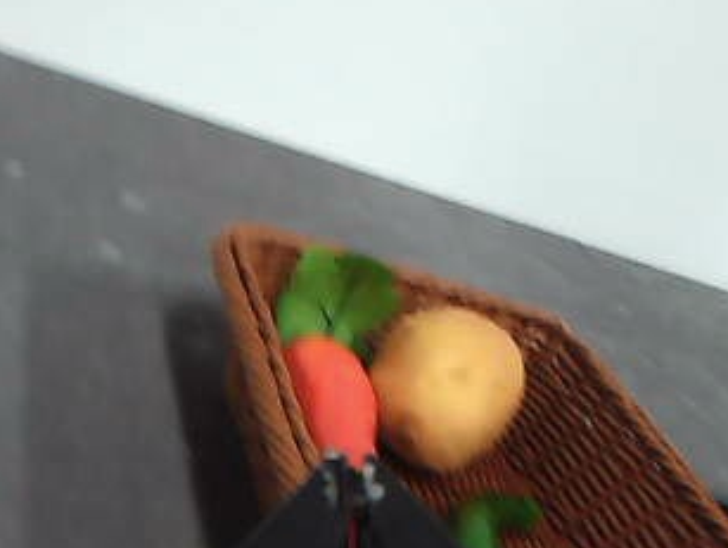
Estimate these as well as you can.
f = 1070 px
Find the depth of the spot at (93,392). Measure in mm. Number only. 414
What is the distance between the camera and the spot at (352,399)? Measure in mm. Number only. 399
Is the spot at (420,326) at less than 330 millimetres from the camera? No.
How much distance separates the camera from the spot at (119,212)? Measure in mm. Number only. 571
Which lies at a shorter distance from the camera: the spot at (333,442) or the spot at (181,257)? spot at (333,442)
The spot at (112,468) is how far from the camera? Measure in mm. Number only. 377
